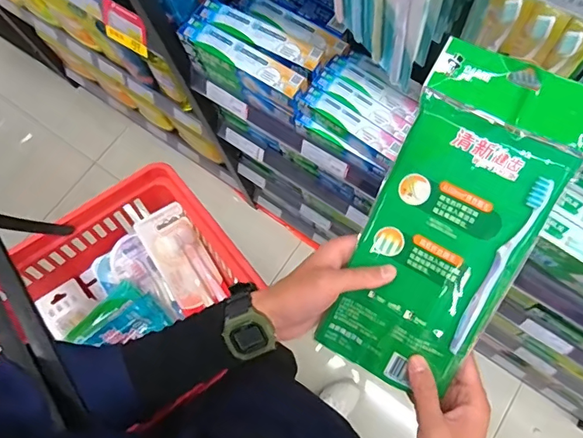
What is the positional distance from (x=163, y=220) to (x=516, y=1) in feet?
1.653

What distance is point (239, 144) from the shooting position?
1.065 meters

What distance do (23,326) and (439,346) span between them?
0.381m

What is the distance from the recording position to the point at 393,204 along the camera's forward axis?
1.262ft

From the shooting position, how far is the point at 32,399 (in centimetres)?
37.5

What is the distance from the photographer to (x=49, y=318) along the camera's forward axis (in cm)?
67.8

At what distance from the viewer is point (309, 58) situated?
0.720 meters

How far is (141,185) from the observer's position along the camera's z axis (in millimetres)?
663

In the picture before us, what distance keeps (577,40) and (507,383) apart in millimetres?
1175

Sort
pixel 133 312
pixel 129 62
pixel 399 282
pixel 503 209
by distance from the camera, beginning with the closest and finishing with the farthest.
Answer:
pixel 503 209 → pixel 399 282 → pixel 133 312 → pixel 129 62

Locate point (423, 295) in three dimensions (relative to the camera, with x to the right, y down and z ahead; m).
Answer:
(0.113, 0.065, 0.392)

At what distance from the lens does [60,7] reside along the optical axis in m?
1.135

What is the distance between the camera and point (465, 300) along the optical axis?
38.0cm

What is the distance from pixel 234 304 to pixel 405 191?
176mm

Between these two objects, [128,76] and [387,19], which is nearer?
[387,19]

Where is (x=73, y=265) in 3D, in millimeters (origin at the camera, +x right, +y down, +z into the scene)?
(-305, 63, 677)

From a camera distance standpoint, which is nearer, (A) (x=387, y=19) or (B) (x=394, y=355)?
(B) (x=394, y=355)

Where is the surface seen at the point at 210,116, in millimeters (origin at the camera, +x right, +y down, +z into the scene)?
(-183, -234, 1050)

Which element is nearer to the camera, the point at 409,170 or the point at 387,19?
the point at 409,170

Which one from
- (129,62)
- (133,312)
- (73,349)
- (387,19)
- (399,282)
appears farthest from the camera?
(129,62)

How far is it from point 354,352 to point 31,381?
275 millimetres

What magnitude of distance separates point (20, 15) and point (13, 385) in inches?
53.50

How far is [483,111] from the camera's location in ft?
1.156
